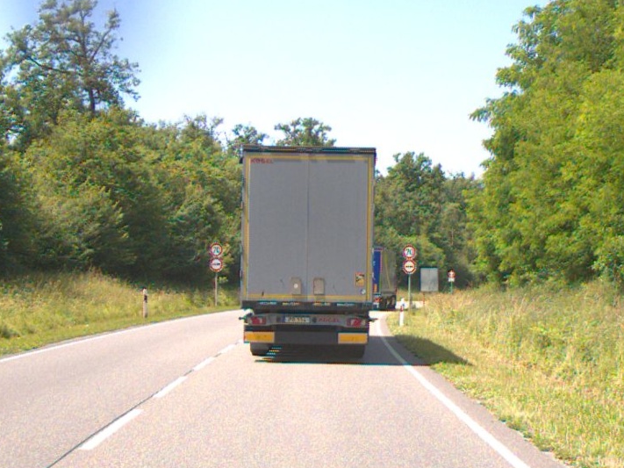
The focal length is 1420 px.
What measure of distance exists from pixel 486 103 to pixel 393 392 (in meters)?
40.7

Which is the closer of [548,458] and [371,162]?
[548,458]

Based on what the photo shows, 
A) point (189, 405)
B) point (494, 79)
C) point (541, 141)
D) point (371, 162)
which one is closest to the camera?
point (189, 405)

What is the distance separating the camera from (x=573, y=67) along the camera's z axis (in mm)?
48400

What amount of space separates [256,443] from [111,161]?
66.8 meters

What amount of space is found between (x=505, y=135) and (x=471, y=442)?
140 feet

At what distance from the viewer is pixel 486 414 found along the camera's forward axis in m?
16.9

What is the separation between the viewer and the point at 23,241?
54.4 metres

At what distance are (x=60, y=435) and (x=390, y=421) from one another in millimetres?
3837

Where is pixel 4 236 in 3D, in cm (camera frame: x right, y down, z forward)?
(-1172, 9, 5438)

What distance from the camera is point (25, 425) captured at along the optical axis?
1492 cm

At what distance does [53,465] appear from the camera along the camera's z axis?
11.9m

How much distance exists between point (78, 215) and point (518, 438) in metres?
61.0

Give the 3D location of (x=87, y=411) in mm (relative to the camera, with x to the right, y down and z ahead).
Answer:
(-2635, 1981, 16648)

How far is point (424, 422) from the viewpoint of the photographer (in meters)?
15.6

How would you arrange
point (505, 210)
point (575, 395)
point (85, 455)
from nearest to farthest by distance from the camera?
1. point (85, 455)
2. point (575, 395)
3. point (505, 210)

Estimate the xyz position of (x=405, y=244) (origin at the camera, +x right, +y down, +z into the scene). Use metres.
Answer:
(5.18, 0.54, 77.71)

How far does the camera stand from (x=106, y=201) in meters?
75.6

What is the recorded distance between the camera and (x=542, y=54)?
5197cm

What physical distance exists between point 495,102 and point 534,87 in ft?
22.5

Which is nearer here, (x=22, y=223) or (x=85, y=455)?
(x=85, y=455)

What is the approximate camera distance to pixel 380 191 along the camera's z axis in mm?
26670

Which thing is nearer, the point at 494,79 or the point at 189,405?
the point at 189,405
